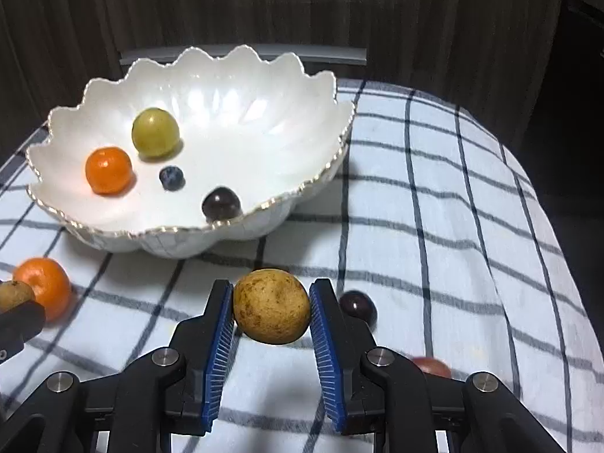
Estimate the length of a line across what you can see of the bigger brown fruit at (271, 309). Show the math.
Physical size ≈ 2.5 cm
Endpoints: (271, 268), (271, 344)
Apparent size = 344 - 268 = 76 px
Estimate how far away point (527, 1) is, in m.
0.499
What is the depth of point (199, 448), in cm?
15.4
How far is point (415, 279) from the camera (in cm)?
22.5
